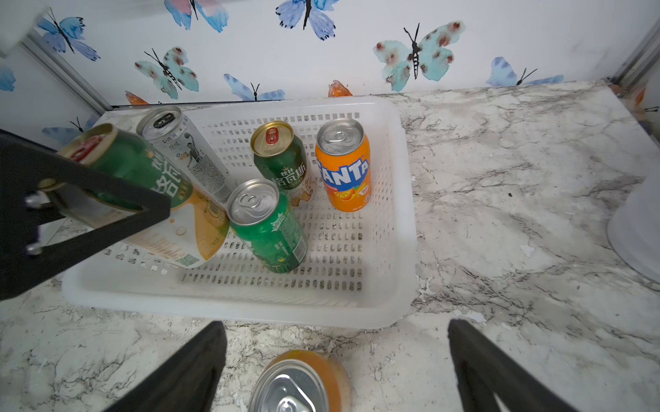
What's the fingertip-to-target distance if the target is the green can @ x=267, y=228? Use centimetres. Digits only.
14.3
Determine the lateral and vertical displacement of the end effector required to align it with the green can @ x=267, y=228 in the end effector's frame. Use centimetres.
left 6.2, down 2.9
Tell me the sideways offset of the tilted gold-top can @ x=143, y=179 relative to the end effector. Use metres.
left 0.121
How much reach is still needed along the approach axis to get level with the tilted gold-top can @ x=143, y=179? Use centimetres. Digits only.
7.4
